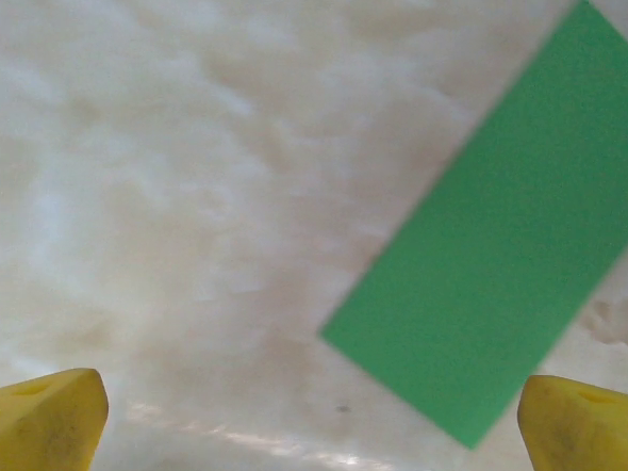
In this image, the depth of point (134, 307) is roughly 16 cm.
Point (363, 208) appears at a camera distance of 18 cm.
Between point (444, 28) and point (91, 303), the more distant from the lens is point (444, 28).
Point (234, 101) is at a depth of 16 cm.
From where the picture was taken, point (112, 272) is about 16 cm away.
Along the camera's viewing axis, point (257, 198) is 17 cm out.
